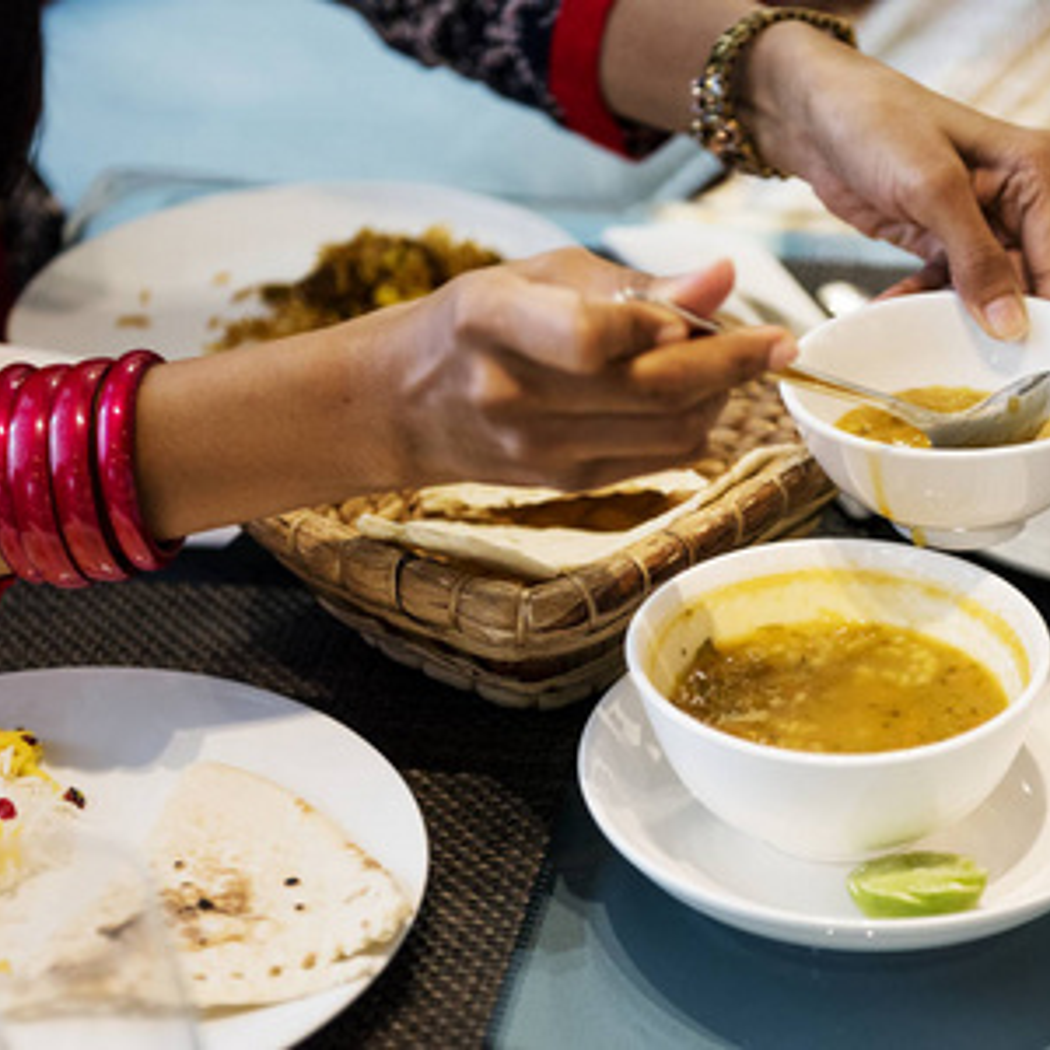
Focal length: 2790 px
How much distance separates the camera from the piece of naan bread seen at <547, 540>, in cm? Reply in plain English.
The estimated depth of the piece of naan bread seen at <547, 540> from the camera is 92.3 centimeters.

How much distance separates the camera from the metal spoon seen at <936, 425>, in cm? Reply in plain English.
The estimated depth of the metal spoon seen at <936, 425> from the camera is 88.2 centimeters.

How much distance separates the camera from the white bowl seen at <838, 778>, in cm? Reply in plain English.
The estimated depth of the white bowl seen at <838, 778> from the camera is 77.7 centimeters.

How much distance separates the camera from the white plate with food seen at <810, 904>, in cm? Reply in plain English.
The estimated depth of the white plate with food seen at <810, 904> from the camera is 81.0 centimeters.

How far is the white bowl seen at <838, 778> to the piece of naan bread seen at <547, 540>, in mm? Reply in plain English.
The white bowl seen at <838, 778> and the piece of naan bread seen at <547, 540> sit about 183 millimeters from each other.

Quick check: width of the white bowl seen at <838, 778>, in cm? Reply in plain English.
To fit around the white bowl seen at <838, 778>, the fingers should spread 11.9 centimeters.

